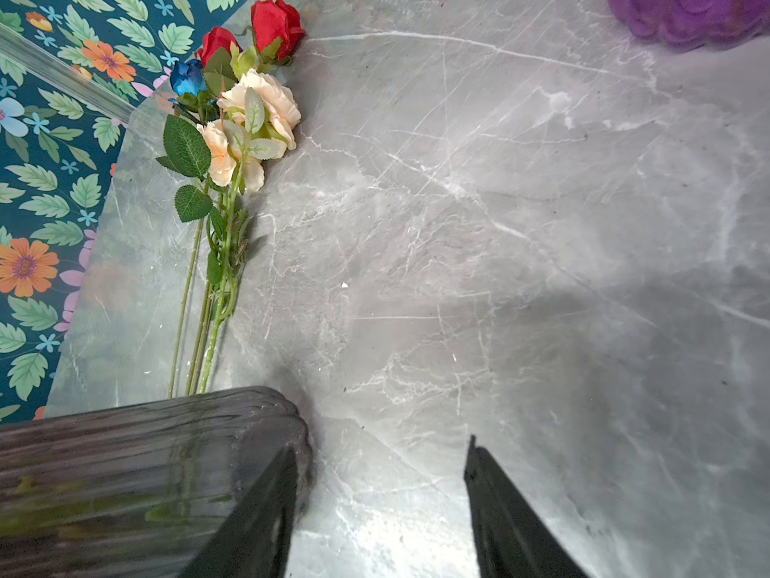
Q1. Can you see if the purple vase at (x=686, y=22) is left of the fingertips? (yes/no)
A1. No.

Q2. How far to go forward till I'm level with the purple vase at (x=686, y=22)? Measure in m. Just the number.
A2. 0.123

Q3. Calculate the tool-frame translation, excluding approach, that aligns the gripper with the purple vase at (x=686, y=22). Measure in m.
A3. right: 0.147 and up: 0.121

